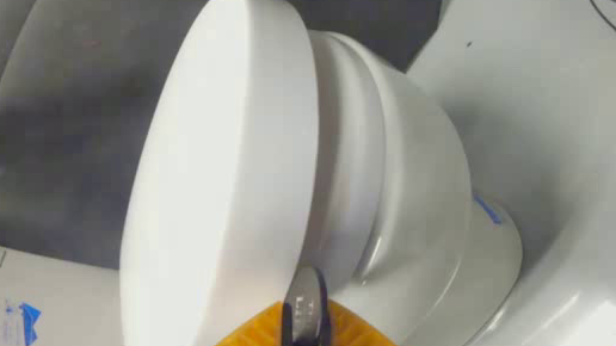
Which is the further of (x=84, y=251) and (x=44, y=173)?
(x=84, y=251)

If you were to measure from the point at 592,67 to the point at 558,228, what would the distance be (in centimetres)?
28.6

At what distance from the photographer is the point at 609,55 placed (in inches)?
17.15

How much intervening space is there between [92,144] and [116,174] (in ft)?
0.30

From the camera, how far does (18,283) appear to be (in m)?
0.40

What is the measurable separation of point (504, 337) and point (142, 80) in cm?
73.3

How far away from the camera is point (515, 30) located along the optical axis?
0.61m

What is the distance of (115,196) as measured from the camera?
762mm

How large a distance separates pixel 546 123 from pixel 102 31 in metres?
0.73

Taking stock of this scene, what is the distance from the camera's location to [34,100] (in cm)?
57.3

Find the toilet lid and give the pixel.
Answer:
(221, 192)

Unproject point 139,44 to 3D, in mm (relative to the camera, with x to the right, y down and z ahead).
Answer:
(-287, -248, 587)

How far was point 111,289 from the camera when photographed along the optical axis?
18.38 inches

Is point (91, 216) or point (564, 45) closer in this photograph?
point (564, 45)

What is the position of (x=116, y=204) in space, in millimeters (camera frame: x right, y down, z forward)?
(-414, 81, 775)

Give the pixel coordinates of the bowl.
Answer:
(412,192)

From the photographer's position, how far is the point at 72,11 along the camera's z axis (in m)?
0.51

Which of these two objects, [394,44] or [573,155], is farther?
[394,44]

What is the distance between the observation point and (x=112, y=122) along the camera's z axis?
65.9 centimetres
